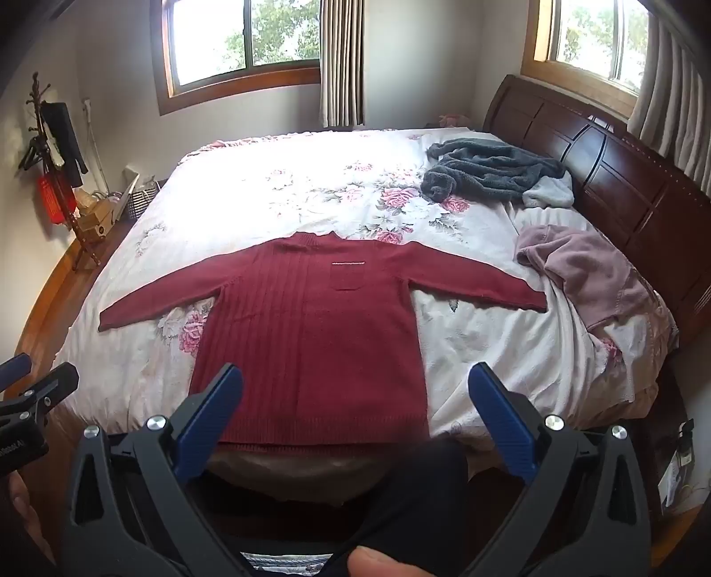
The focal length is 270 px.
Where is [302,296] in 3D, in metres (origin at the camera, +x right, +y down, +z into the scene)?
(-0.126, 0.013, 0.616)

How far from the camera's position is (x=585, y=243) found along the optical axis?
584mm

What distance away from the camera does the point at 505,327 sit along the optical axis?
56.1 centimetres

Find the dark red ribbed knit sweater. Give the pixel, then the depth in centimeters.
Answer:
(311, 337), 54.5 centimeters

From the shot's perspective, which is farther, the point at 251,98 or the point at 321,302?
the point at 251,98

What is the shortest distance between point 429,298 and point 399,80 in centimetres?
186.9

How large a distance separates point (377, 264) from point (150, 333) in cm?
60.4

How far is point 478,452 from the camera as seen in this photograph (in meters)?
0.434

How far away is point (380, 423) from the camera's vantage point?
1.401 feet

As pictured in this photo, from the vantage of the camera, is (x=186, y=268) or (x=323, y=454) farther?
(x=186, y=268)

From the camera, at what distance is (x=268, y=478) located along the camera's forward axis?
404 mm

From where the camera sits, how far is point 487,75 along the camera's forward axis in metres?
1.417

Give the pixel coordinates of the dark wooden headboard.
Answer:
[622, 178]

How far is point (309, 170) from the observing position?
3.707ft

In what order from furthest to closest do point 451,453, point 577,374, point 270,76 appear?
point 270,76 > point 577,374 > point 451,453

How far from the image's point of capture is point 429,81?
1594mm

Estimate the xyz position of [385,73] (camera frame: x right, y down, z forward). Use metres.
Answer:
(0.202, -1.602, 1.527)

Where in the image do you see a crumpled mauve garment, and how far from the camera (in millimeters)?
(587, 271), 555 millimeters

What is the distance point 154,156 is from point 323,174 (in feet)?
6.258

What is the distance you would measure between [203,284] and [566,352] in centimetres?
92.1
